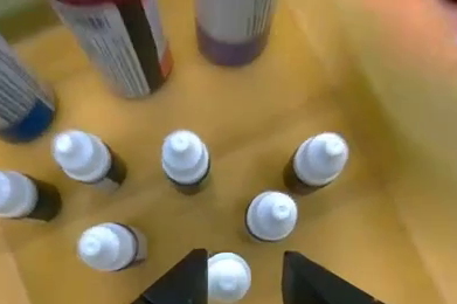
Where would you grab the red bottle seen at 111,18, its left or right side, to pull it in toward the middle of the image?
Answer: Right
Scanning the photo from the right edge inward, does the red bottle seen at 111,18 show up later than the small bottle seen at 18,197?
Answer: No
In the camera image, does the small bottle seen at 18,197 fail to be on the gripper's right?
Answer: Yes
